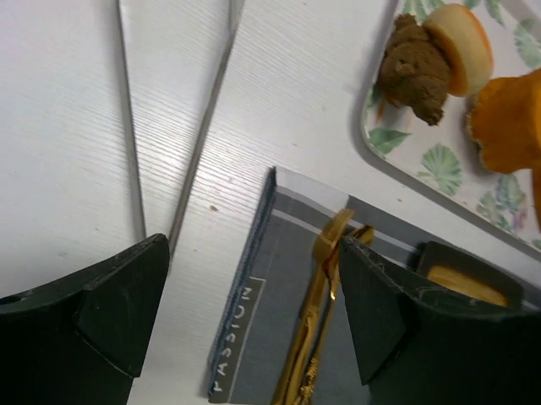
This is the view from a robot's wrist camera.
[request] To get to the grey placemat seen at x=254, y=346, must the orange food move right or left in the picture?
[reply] left
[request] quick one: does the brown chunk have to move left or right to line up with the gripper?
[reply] left
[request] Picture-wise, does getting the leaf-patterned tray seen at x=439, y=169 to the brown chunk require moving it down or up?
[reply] up
